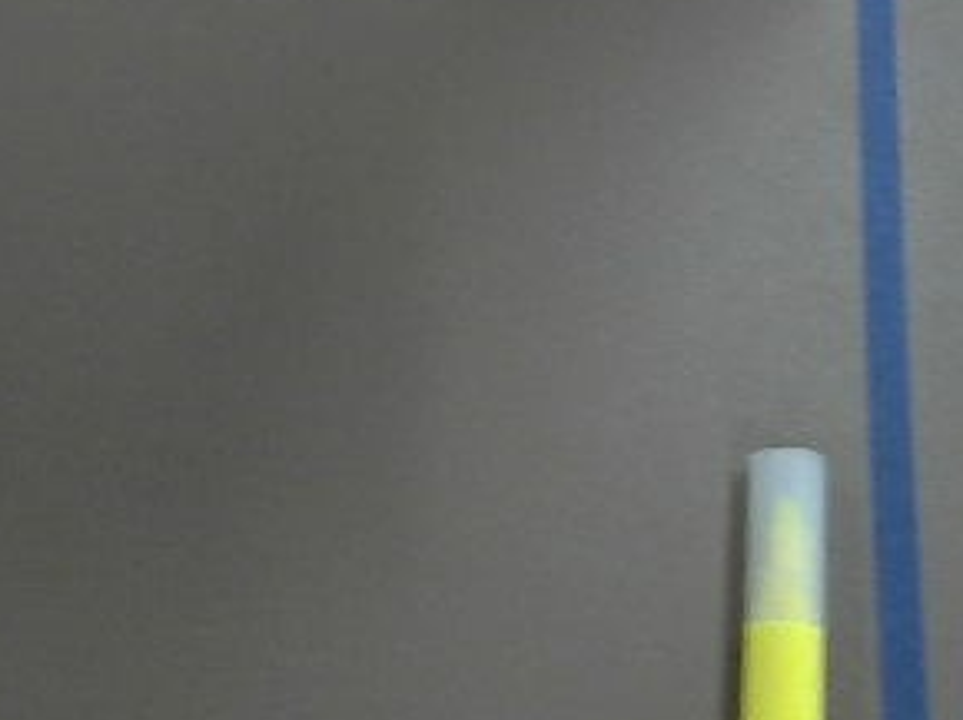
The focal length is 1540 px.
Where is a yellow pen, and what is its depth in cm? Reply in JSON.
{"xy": [785, 482], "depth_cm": 34.3}
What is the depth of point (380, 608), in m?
0.32
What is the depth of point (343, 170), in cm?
36.4
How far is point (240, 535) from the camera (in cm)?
32.5
